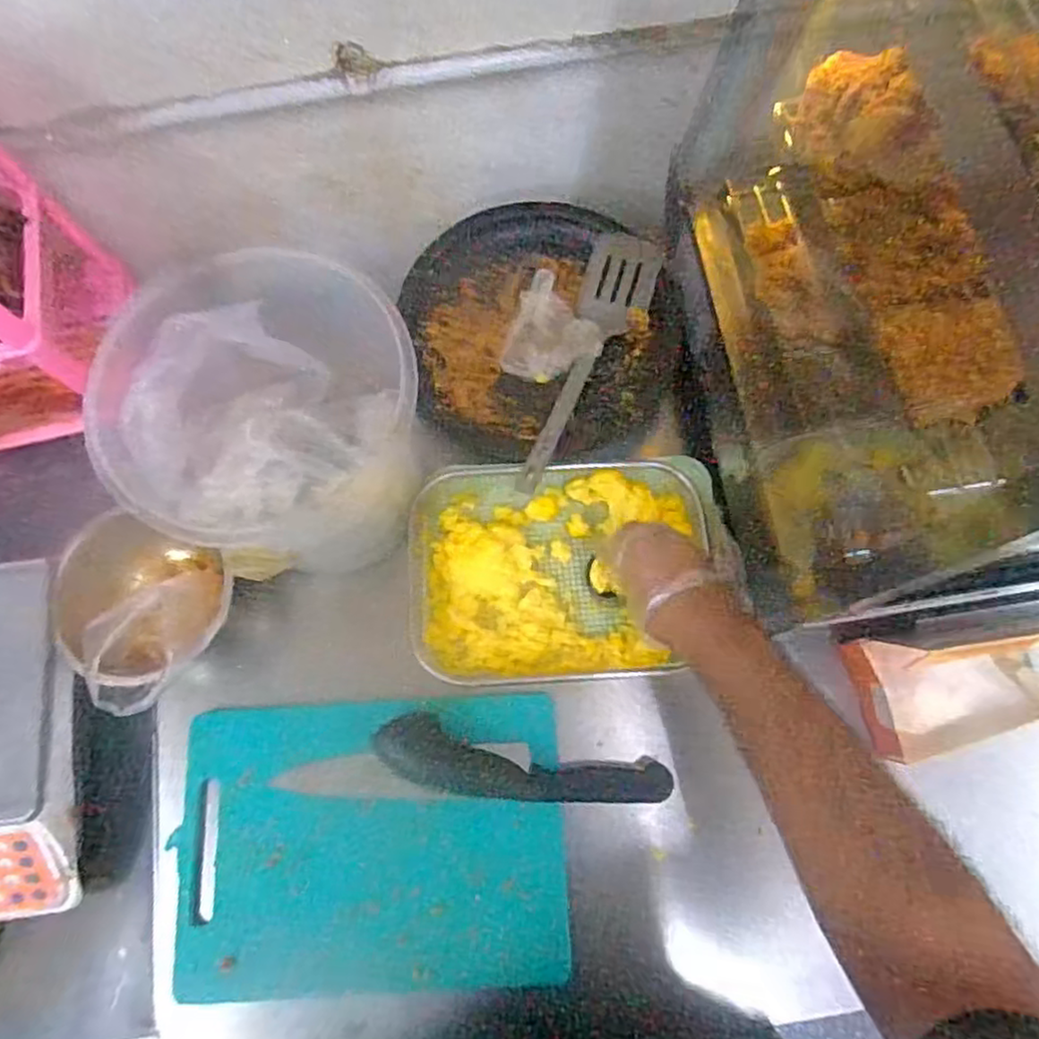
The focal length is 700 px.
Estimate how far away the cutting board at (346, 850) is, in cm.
66.2
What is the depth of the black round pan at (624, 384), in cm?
77.7
